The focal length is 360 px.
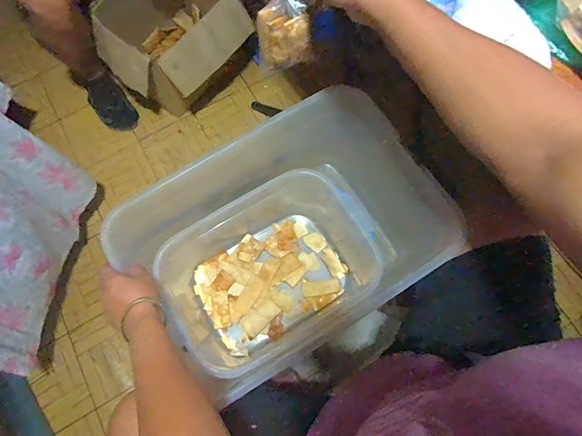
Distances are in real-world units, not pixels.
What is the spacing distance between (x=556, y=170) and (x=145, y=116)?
115.0cm

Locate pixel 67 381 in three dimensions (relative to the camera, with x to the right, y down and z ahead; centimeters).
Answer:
(-61.2, 44.9, 95.8)

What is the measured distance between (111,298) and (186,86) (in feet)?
2.34

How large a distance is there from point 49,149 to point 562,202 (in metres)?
0.98

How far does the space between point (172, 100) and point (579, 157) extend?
1.12 m

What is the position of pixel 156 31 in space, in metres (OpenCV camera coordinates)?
(-0.460, -0.637, 1.210)

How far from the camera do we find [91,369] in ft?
3.20

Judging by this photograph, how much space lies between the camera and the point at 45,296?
886mm

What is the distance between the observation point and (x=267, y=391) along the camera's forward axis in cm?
52.7

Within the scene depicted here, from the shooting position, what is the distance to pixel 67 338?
994 mm

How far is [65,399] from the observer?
0.95 m

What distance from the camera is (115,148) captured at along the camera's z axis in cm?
114.7

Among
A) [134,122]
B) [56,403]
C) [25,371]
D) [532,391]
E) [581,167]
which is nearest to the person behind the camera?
[532,391]

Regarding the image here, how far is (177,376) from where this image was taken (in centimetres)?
37.5

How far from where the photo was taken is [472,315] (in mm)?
454

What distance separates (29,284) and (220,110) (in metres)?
0.76

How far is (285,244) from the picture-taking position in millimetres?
770

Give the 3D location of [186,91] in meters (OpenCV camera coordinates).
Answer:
(-0.297, -0.356, 1.007)

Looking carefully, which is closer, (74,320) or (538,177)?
(538,177)

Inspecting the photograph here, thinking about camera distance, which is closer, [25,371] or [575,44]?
[575,44]

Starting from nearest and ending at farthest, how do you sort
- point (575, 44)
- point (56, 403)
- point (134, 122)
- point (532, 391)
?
point (532, 391) < point (575, 44) < point (56, 403) < point (134, 122)

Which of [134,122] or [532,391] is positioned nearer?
[532,391]

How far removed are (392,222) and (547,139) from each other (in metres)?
0.47
